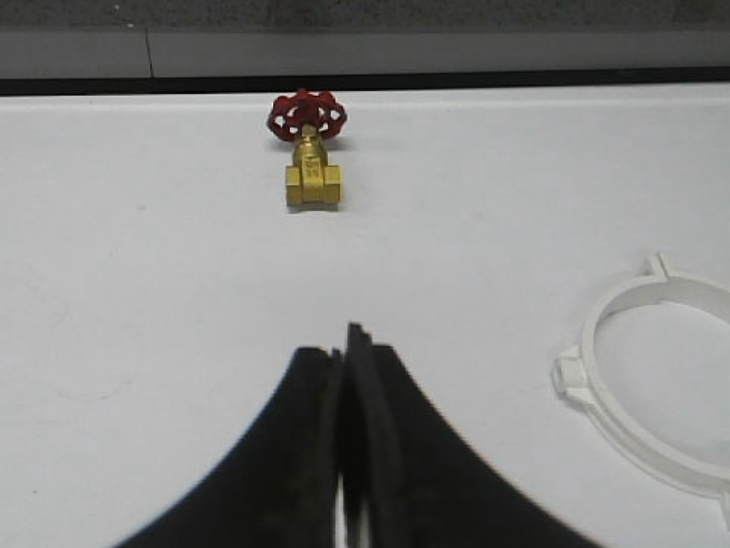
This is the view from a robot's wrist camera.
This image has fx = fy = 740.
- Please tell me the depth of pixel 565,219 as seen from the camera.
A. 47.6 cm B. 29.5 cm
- A
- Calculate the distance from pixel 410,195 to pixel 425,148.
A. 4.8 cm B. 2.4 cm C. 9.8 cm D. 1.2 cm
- A
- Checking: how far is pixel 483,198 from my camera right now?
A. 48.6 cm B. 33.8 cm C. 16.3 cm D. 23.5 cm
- A
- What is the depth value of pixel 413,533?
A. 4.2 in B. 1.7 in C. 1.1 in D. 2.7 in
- D
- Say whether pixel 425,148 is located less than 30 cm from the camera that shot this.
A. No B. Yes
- A
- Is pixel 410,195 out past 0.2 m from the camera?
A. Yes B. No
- A
